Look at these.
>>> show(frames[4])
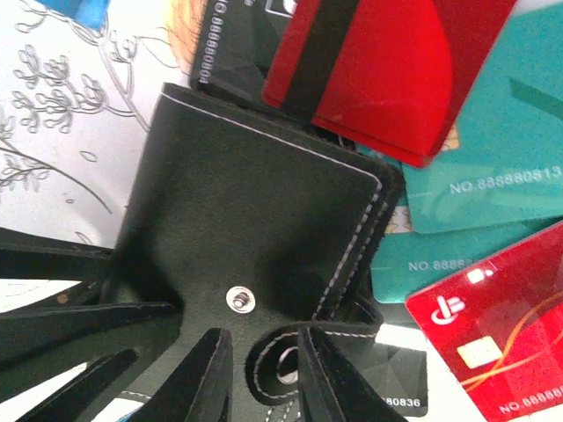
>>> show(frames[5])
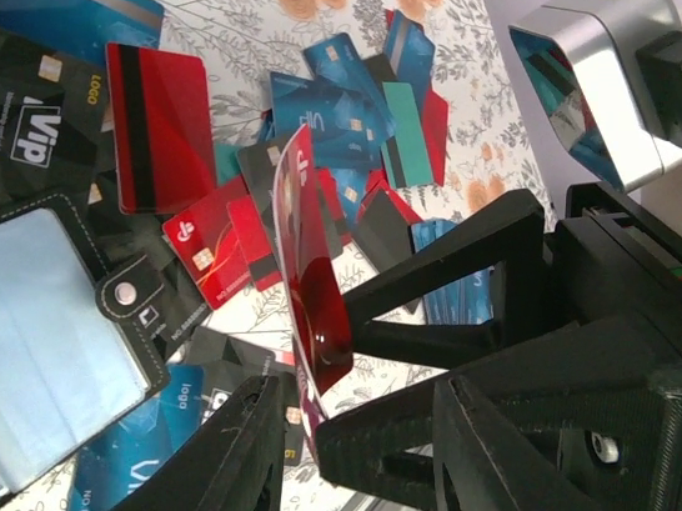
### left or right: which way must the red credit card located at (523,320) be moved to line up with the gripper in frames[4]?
Left.

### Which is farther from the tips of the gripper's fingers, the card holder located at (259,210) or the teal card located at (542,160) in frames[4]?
The teal card.

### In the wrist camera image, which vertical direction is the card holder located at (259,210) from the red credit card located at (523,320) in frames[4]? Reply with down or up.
Up.

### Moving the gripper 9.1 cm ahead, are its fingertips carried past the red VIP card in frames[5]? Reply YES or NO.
NO.

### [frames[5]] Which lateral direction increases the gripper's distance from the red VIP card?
Right.

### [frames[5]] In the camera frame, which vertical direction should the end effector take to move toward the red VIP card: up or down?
Up.

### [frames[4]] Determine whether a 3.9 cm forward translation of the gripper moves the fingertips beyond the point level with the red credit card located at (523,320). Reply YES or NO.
YES.

